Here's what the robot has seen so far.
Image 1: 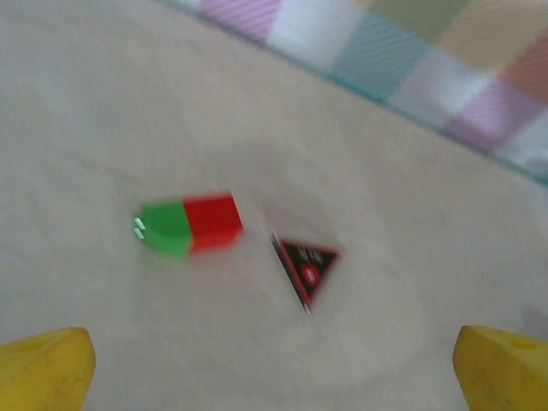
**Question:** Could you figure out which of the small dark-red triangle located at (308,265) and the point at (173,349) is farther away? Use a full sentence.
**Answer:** Comparing how far the small dark-red triangle located at (308,265) and the point at (173,349) are from the camera, the farther is the small dark-red triangle located at (308,265).

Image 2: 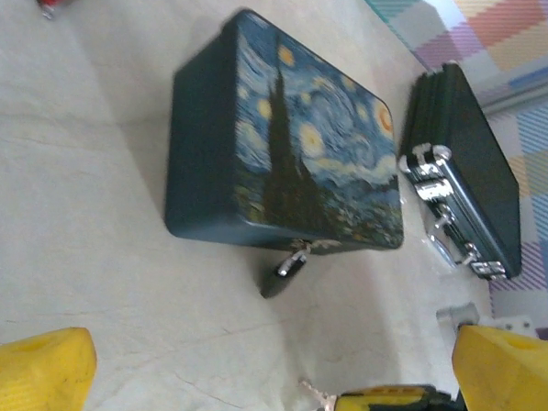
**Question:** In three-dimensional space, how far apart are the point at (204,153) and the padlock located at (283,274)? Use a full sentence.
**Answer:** Measured point to point, the point at (204,153) and the padlock located at (283,274) are 0.102 m apart.

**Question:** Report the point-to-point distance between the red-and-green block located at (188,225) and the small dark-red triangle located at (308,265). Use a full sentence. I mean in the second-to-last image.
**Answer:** The red-and-green block located at (188,225) and the small dark-red triangle located at (308,265) sit about 0.105 m from each other.

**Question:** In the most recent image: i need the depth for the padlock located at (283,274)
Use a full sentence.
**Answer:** The z-distance from the camera to the padlock located at (283,274) is 0.251 m.

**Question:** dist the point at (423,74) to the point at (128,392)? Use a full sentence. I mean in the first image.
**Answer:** As the crow flies, the point at (423,74) to the point at (128,392) is 0.442 m.

